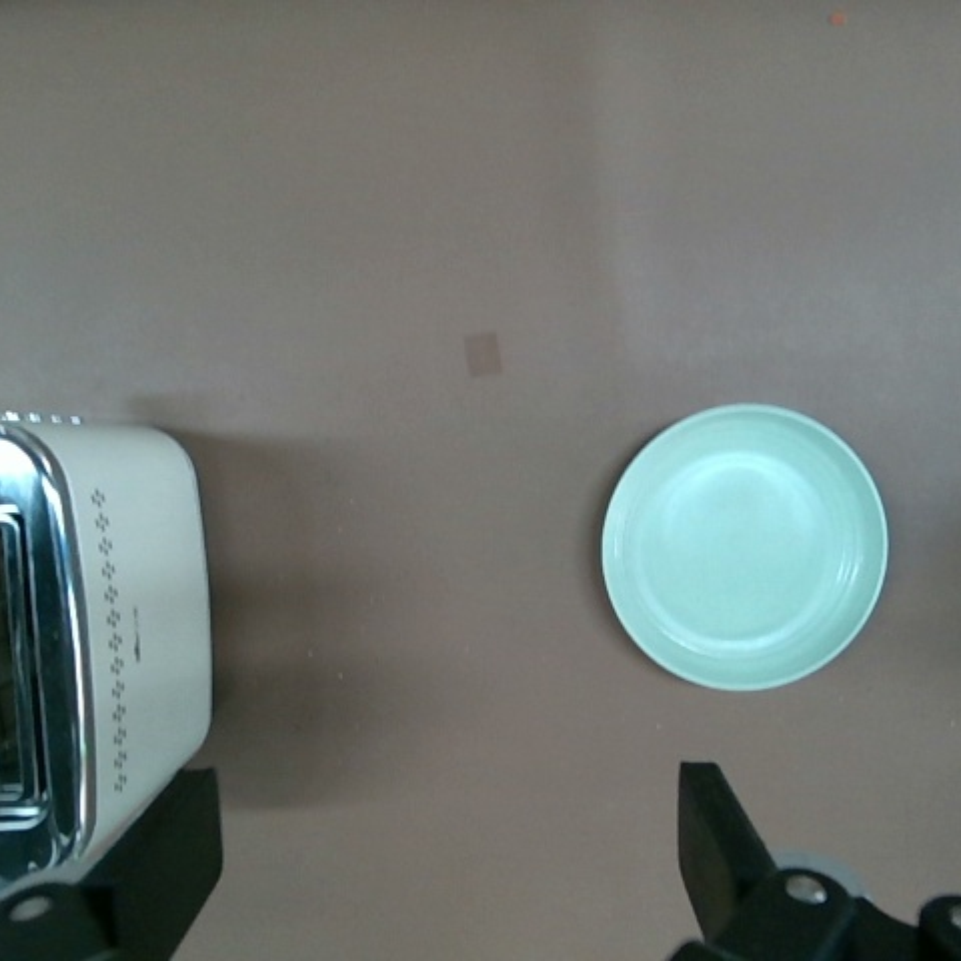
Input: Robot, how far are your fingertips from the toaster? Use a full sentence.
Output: From the fingertips, the distance to the toaster comes to 0.313 m.
